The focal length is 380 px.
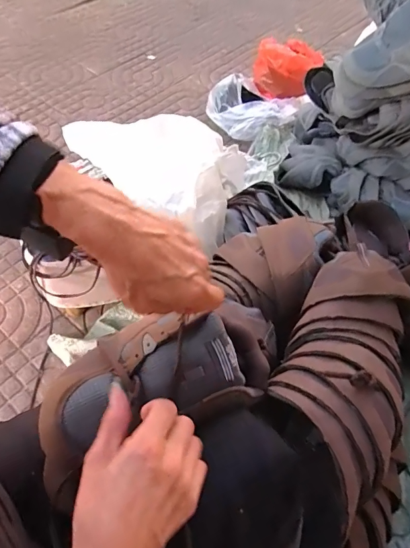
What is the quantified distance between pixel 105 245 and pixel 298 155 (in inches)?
42.33

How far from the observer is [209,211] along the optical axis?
0.686 meters

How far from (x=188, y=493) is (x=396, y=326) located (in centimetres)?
34.6

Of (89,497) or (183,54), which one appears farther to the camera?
(183,54)

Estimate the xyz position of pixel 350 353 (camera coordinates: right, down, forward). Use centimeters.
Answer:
(17.6, 9.6, 45.6)

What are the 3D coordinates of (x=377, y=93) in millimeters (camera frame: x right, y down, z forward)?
(433, -453, 945)

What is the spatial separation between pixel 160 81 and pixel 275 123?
54.1cm

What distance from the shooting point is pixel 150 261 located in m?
0.259

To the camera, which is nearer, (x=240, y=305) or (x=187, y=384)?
(x=187, y=384)

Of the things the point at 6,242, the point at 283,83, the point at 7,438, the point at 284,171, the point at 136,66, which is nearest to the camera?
the point at 7,438

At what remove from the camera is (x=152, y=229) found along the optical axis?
264mm

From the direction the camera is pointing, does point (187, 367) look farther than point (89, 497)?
Yes

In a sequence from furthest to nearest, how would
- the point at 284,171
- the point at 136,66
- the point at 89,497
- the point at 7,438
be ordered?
the point at 136,66
the point at 284,171
the point at 7,438
the point at 89,497

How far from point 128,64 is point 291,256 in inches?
57.62

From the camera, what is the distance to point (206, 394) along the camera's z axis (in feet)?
1.156

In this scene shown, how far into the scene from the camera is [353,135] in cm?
103.3

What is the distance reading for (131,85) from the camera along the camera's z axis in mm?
1519

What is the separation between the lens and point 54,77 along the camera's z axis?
1515mm

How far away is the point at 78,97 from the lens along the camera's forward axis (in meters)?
1.467

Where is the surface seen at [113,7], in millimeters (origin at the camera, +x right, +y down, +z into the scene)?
(-458, -1340, 1894)

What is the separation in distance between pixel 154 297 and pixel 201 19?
6.982ft

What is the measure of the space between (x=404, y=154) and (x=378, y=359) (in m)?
0.835

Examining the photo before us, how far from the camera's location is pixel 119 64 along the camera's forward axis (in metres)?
1.619
